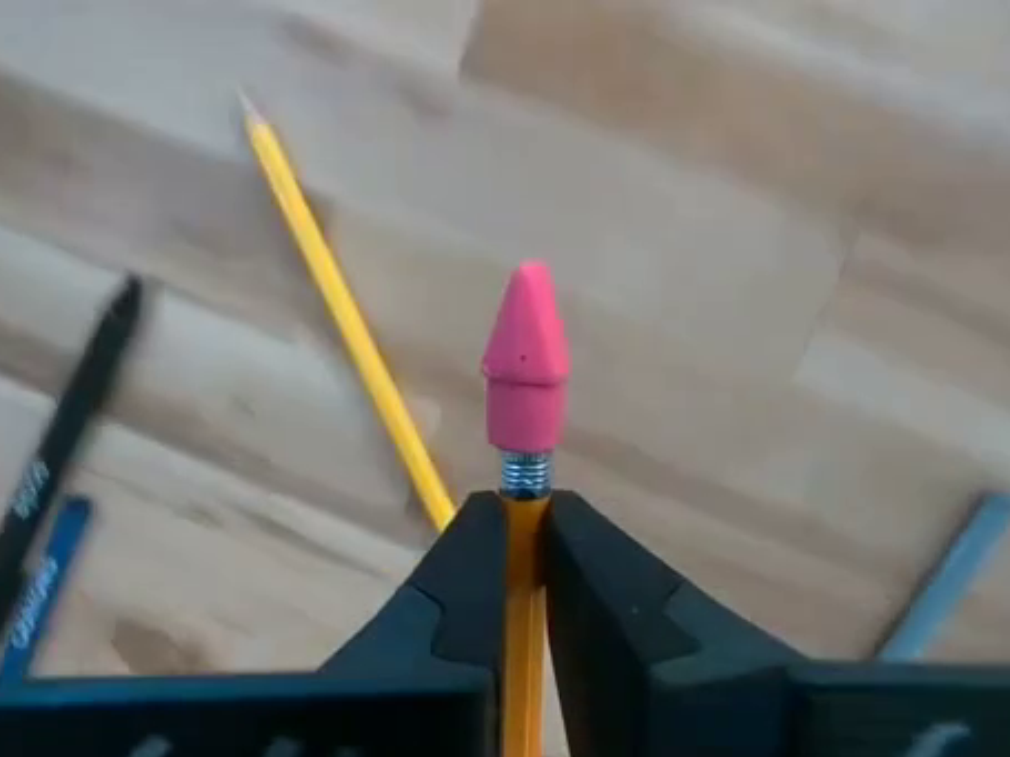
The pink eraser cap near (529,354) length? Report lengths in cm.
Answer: 2.6 centimetres, roughly.
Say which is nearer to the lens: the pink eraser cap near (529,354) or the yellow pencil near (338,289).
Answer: The pink eraser cap sits closer.
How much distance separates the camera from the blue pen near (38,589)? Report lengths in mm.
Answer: 229 millimetres or so.
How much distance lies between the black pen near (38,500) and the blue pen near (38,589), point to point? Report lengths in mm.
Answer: Looks like 29 millimetres.
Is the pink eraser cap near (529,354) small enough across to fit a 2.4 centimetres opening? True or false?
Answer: true
